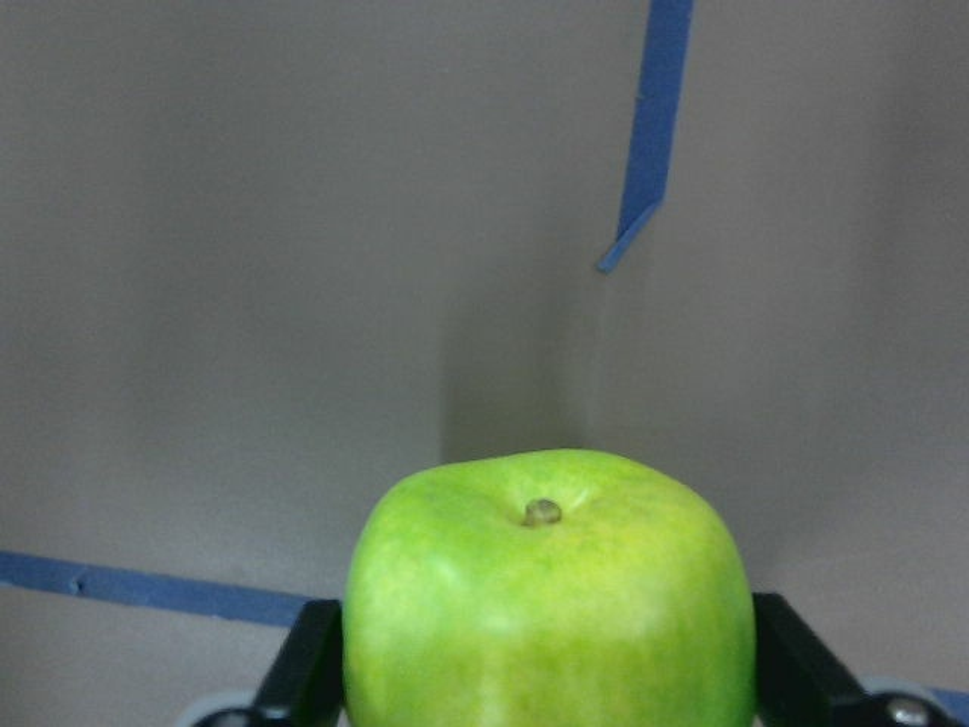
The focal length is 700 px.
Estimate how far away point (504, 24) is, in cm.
16.7
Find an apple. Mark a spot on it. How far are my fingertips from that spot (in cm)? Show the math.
Where the fingertips would meet: pixel (539, 617), depth ≈ 16.0 cm
Apple: pixel (553, 586), depth ≈ 12.3 cm
Forward = object depth − fingertip depth = 12.3 − 16.0 = -3.7 cm
Right of the fingertips ≈ 0.0 cm
Down from the fingertips ≈ -1.8 cm
Total distance = √(forward² + right² + down²) = √((-3.7)² + 0.0² + (-1.8)²) = 4.1 cm
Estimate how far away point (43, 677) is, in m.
0.20
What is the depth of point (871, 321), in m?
0.17
